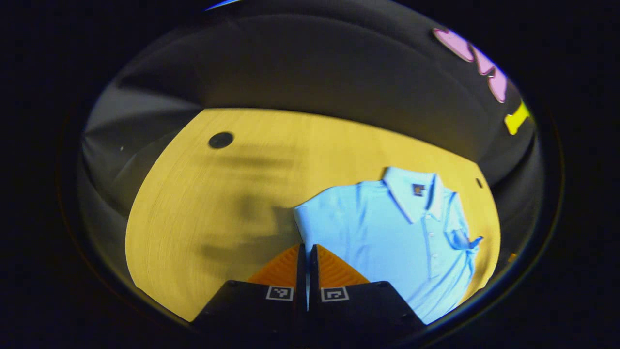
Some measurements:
Roughly how much farther back than the light blue polo shirt located at 387,232 is the spot at pixel 402,146? Report lengths in mm. No need to be exact. Just the number.

163

Nearer to camera: the spot at pixel 312,283, or the spot at pixel 205,84?

spot at pixel 312,283

Could you work out the distance between the spot at pixel 312,283 and the light blue polo shirt located at 387,232? Report lengths in mm. No need to be exact. Just the number.

156

The spot at pixel 402,146 from the spot at pixel 361,234, distance? Report lengths in mm. No need to be exact. Just the number.

298

The spot at pixel 361,234 — depth? Report lengths in mm. No need to be exact. Just the number.

187

